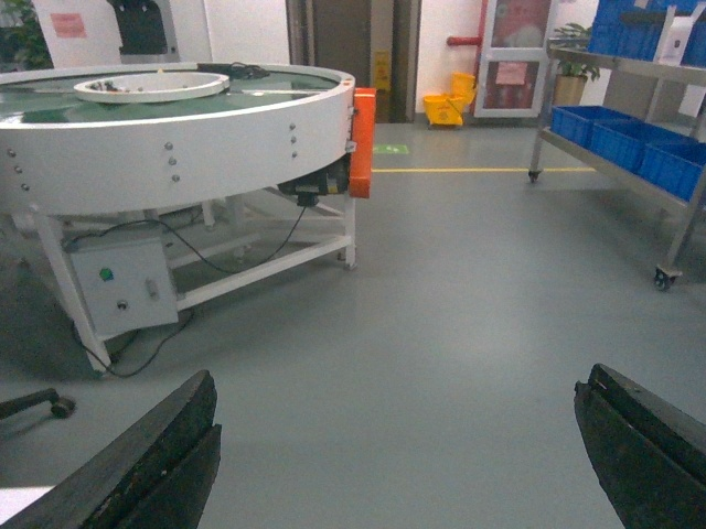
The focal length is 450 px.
Q1. How far back from the lens is the round white conveyor machine at (178, 132)?
A: 242 centimetres
B: 121 centimetres
C: 30 centimetres
D: 60 centimetres
A1. B: 121 centimetres

Q2. Which is nearest the camera out of the grey control box at (122, 287) and point (686, 227)?
A: point (686, 227)
B: the grey control box at (122, 287)
A2. B: the grey control box at (122, 287)

Q3. the depth at point (86, 397)?
A: 147 centimetres
B: 227 centimetres
C: 541 centimetres
D: 350 centimetres
A3. A: 147 centimetres

Q4. Assess if point (153, 142) is at a larger distance from the camera than point (171, 351).
A: Yes
B: No
A4. B: No

Q5. Is point (93, 386) further away from the camera than point (192, 137)?
A: Yes
B: No
A5. A: Yes

